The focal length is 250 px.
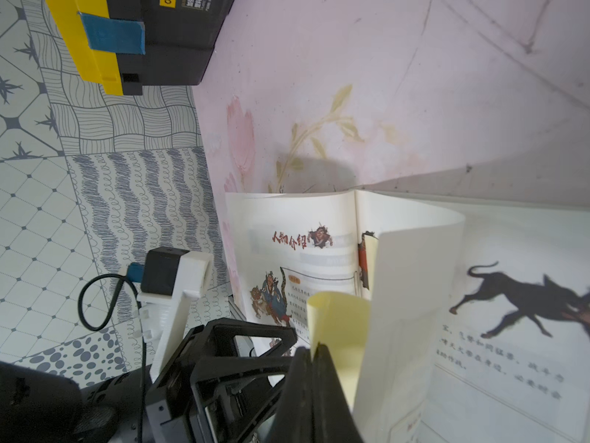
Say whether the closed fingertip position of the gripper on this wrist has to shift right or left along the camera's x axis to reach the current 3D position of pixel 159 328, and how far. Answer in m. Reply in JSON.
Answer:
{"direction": "left", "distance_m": 0.110}

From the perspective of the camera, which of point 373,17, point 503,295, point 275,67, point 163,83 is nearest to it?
point 503,295

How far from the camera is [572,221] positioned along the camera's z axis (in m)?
0.095

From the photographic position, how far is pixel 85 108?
0.522 metres

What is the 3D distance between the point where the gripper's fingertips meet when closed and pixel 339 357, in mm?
14

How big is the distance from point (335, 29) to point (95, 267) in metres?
0.635

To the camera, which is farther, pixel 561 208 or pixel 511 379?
pixel 511 379

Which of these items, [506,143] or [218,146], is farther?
[218,146]

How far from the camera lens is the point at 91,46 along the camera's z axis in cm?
31.0

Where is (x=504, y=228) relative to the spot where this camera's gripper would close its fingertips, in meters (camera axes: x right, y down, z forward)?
(0.097, -0.046, 0.020)

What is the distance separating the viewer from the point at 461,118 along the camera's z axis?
4.80 inches

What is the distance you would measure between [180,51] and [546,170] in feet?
1.453

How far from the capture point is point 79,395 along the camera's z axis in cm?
19.3

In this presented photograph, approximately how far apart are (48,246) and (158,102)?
0.352m

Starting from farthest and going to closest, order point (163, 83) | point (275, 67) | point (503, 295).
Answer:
point (163, 83) → point (275, 67) → point (503, 295)

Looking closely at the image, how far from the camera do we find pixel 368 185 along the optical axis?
0.184 metres

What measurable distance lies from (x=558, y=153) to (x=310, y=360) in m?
0.125

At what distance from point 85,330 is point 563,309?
75.6cm

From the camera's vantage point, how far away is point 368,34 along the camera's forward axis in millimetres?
157

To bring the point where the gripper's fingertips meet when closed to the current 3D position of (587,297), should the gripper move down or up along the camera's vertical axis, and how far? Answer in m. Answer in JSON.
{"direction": "up", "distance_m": 0.020}

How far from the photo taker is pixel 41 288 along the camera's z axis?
0.522 metres

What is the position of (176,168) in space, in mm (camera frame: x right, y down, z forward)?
(-286, -120, 619)

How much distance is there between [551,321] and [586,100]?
8.8 centimetres

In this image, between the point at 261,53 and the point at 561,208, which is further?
the point at 261,53

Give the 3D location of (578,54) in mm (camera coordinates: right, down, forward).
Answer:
(105, -58, 85)

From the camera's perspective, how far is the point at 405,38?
138 mm

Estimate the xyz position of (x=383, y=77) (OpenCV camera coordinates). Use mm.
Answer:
(58, -87, 155)
